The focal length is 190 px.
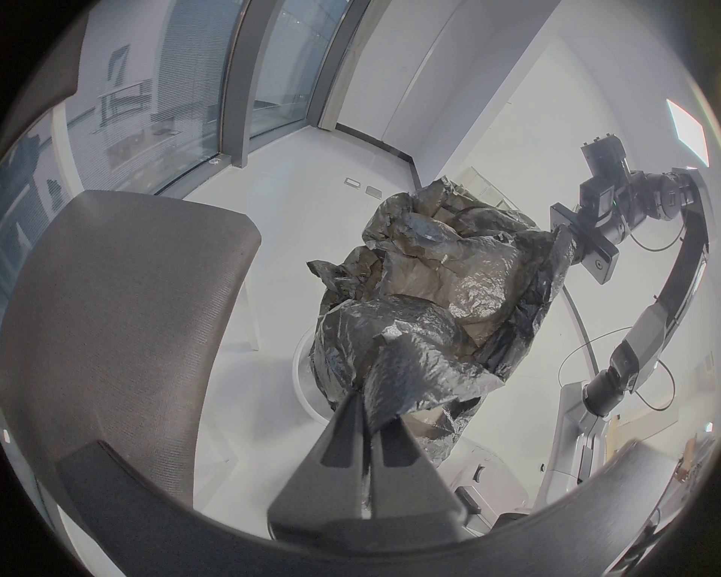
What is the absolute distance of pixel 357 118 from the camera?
1.91m

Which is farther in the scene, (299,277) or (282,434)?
(299,277)

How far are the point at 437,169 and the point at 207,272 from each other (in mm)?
1823

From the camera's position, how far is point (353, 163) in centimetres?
153.0

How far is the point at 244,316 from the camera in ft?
1.09

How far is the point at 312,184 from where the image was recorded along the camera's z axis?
3.560 feet

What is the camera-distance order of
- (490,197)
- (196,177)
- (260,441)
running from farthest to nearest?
1. (490,197)
2. (196,177)
3. (260,441)

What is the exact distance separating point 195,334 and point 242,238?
10.5 centimetres

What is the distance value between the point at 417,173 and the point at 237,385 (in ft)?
7.50

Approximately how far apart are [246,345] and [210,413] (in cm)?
21.6

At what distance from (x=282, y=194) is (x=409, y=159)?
83.10 inches

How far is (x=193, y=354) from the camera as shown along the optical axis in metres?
0.11

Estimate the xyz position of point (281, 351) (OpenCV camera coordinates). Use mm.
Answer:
(-234, 184, 541)

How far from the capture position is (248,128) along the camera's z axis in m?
0.77

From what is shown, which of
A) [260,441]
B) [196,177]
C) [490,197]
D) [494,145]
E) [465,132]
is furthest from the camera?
[490,197]

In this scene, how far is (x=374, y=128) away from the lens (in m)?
2.01

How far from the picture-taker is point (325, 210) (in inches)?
38.86

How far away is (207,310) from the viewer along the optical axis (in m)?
0.13

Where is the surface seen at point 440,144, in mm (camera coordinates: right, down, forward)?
(766, -1378, 1495)

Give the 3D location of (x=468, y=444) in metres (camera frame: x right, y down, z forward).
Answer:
(0.260, 0.374, 0.350)

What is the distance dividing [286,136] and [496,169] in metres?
2.55

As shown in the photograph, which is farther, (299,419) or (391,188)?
(391,188)

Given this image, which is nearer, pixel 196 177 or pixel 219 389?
pixel 219 389
